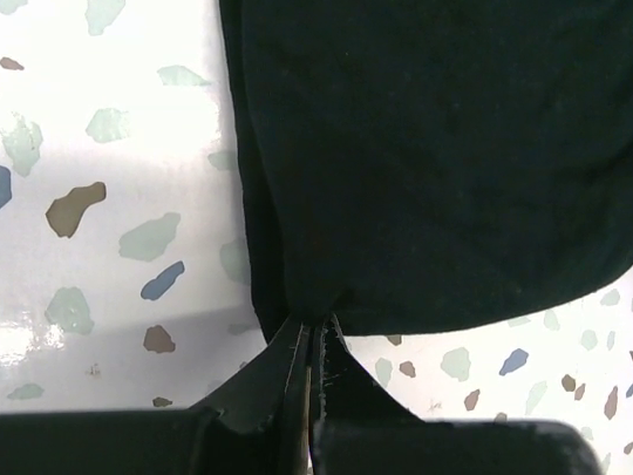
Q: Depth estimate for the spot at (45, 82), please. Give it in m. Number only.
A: 0.131
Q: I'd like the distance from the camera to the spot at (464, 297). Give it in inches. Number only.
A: 7.5
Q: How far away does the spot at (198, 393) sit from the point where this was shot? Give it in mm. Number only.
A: 160
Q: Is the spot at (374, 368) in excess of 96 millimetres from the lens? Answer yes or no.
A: yes
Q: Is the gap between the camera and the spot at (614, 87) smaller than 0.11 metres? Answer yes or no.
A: no
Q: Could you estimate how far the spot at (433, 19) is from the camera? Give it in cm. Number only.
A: 17.0
